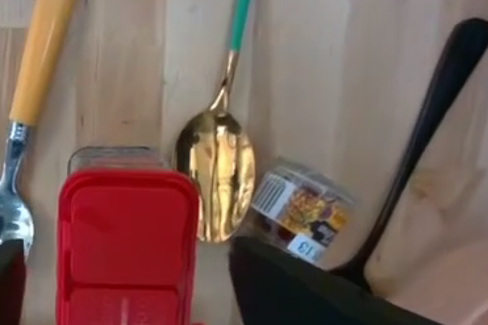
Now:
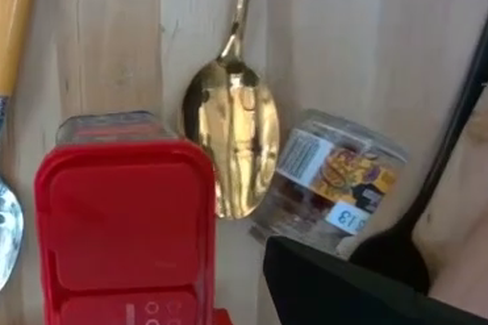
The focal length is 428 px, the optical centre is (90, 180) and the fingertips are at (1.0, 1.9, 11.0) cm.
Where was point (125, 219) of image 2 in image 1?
[128, 229]
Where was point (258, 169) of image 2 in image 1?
[235, 201]
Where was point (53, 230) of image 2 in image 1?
[70, 234]
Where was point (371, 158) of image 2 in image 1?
[328, 201]
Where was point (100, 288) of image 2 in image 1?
[103, 283]
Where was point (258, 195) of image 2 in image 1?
[234, 224]
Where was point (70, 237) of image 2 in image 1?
[83, 240]
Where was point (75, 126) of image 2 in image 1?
[87, 155]
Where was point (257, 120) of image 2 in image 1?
[237, 162]
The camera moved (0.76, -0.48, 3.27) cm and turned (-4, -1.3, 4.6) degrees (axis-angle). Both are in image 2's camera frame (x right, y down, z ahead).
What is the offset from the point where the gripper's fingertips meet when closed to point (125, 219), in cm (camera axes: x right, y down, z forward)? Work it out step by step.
Same point in image 1: (128, 229)
Lens distortion: small
Corrected for the turn = (128, 229) rotated by (4, 1.3, -4.6) degrees = (140, 195)
Disparity in y = 195 - 219 = -24 px
Pixels from centre = 195 - 180 = 15 px
Depth = (focal length * move down - pixels from centre * move ahead) / disparity = (428 * (-0.48) - 15 * 3.27) / (-24) = (-205.44 - 49.05) / (-24) = -254.49 / (-24) = 10.6 cm
Right of the camera = (x - centre x) * depth / focal length = (125 - 90) * 10.6 / 428 = 0.9 cm
Down from the camera = (y - centre y) * depth / focal length = (219 - 180) * 10.6 / 428 = 1.0 cm
Offset = (right, down, depth) - fingertips = (0.9, 1.0, 10.6) - (1.0, 1.9, 11.0) = (-0.1, -0.9, -0.4) cm
Between the fingers? maybe
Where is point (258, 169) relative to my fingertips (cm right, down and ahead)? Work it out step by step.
Same point in image 1: (235, 201)
Lens distortion: small
Corrected for the turn = (235, 201) rotated by (4, 1.3, -4.6) degrees = (246, 159)
Disparity in x = 246 - 258 = -12 px
Pixels from centre = 246 - 90 = 156 px
Depth = (focal length * move right - pixels from centre * move ahead) / disparity = (428 * 0.76 - 156 * 3.27) / (-12) = (325.28 - 510.12) / (-12) = -184.84 / (-12) = 15.4 cm
Right of the camera = (x - centre x) * depth / focal length = (258 - 90) * 15.4 / 428 = 6.0 cm
Down from the camera = (y - centre y) * depth / focal length = (169 - 180) * 15.4 / 428 = -0.4 cm
Offset = (right, down, depth) - fingertips = (6.0, -0.4, 15.4) - (1.0, 1.9, 11.0) = (5.0, -2.3, 4.4) cm
Between the fingers? no
